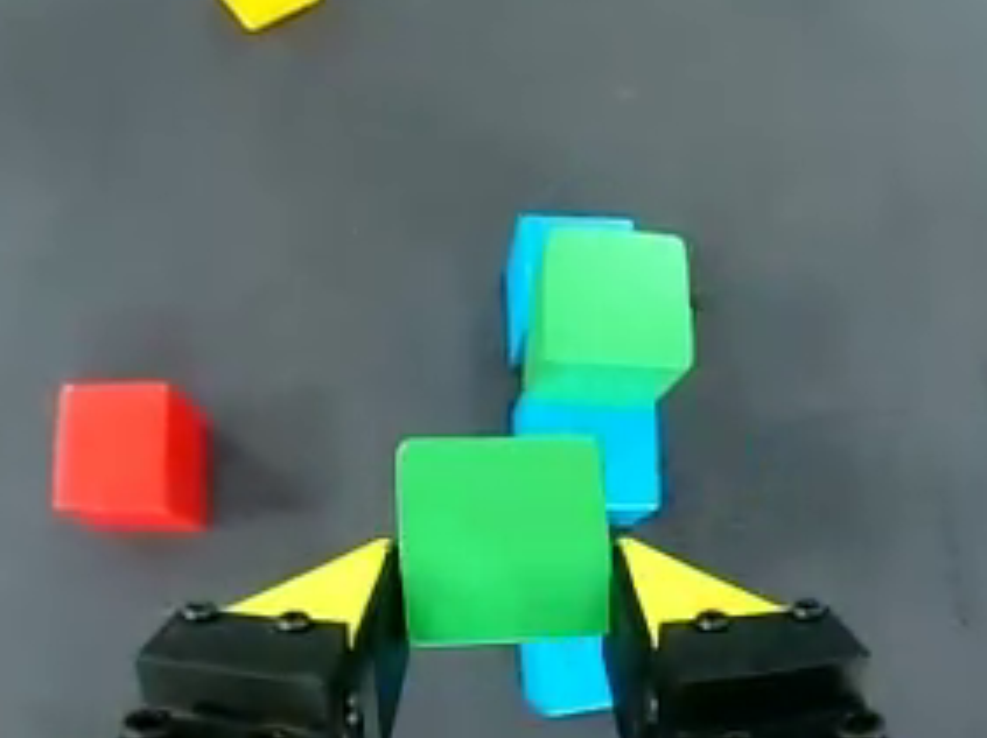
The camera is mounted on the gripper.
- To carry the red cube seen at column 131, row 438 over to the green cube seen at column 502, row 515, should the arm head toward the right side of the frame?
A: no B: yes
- B: yes
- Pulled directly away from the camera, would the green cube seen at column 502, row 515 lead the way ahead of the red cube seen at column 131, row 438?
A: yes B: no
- B: no
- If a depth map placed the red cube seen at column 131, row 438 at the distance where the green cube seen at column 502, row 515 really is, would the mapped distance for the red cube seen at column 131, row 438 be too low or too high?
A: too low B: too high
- A: too low
